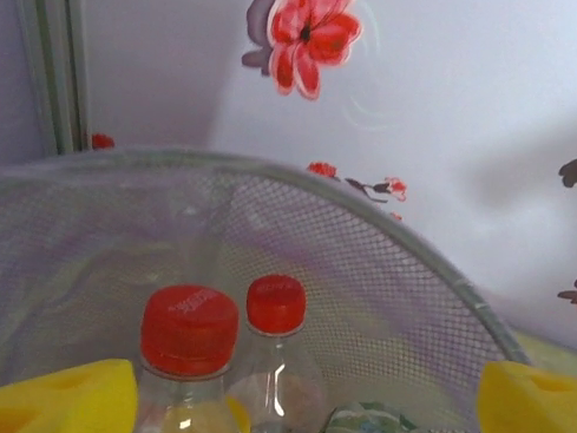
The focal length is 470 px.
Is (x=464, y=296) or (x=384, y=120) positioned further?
(x=384, y=120)

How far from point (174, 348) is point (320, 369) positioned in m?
0.128

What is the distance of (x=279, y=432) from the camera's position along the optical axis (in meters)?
0.234

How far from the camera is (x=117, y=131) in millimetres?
495

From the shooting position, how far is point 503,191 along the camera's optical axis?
1.400 feet

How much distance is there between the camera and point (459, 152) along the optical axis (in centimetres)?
40.9

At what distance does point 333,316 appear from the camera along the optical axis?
0.238 m

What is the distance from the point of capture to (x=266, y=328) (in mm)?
231

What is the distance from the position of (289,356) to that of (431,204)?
0.908 ft

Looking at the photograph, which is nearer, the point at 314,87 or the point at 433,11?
the point at 433,11

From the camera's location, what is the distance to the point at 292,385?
23.5 cm

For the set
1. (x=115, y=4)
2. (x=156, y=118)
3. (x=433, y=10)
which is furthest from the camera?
(x=156, y=118)

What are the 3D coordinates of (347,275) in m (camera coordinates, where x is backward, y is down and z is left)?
(-0.224, 0.028, -0.029)

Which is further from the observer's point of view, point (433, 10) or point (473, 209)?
point (473, 209)

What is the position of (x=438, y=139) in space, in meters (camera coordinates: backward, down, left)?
(-0.404, -0.068, -0.132)

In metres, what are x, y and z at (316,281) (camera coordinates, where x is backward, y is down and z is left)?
(-0.235, 0.033, -0.014)

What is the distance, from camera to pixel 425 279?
0.202m

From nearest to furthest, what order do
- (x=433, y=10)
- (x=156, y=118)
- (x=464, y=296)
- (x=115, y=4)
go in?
(x=464, y=296), (x=433, y=10), (x=115, y=4), (x=156, y=118)

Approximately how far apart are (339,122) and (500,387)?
0.357 m

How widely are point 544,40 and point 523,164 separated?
114mm

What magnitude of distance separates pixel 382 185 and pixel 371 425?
28.2 centimetres

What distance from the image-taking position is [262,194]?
0.217m

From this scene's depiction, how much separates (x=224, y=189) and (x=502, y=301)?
44.1 centimetres
